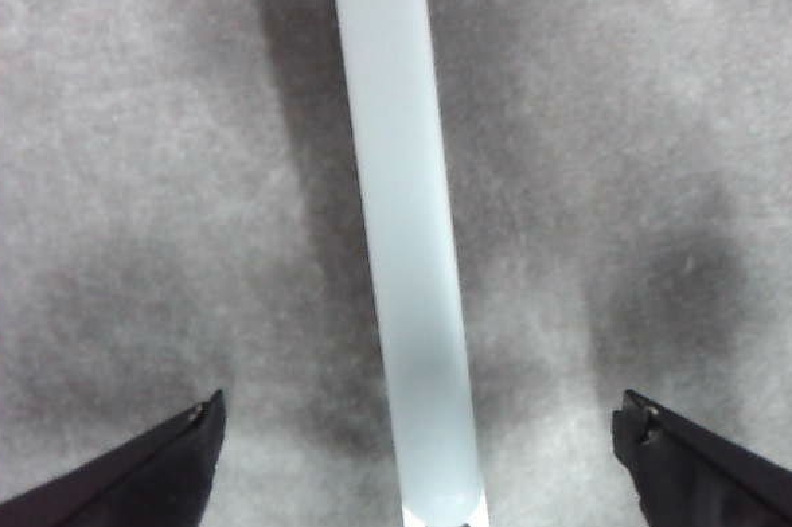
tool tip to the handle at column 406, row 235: 39 millimeters
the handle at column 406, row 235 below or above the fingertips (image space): above
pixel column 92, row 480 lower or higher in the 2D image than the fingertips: lower
